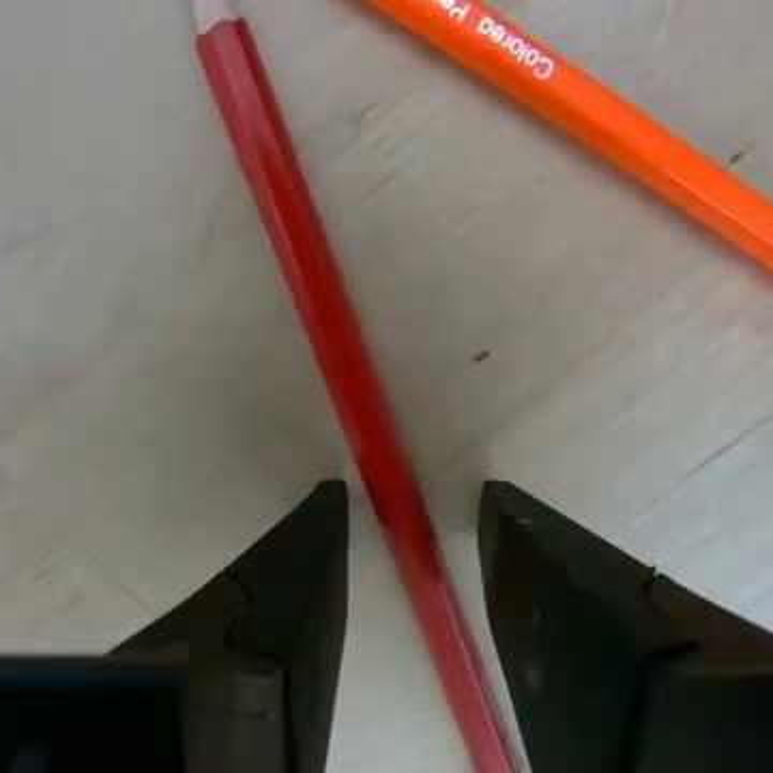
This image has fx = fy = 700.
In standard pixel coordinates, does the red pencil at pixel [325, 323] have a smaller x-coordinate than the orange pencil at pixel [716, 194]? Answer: yes
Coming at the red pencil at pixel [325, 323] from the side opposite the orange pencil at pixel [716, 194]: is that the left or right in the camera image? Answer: left
